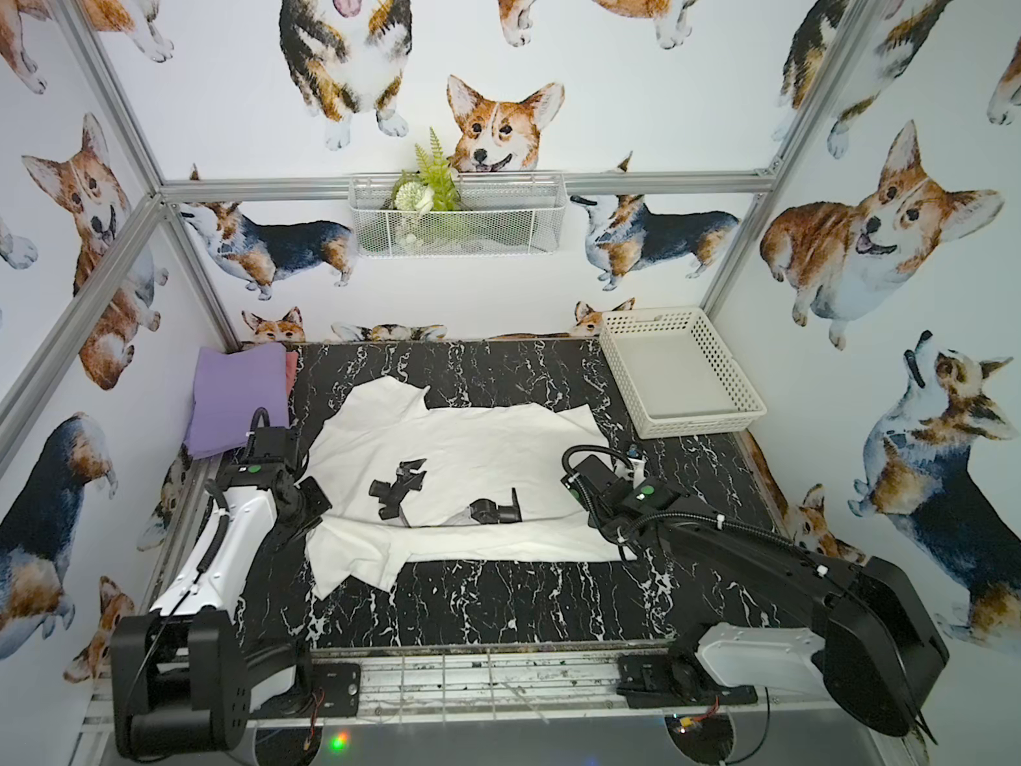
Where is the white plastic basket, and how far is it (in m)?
(676, 376), 1.125 m
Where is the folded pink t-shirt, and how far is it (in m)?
(292, 357), 1.183 m
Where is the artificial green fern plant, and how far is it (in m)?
(425, 205), 0.829 m
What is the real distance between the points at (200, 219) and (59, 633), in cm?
76.4
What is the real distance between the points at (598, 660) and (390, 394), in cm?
66.8
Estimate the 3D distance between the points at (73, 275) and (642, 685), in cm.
106.7
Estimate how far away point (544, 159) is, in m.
0.932
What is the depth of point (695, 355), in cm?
120.0
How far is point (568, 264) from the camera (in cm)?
112.1
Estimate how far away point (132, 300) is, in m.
0.868
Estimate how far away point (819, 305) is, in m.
0.882
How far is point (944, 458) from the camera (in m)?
0.664
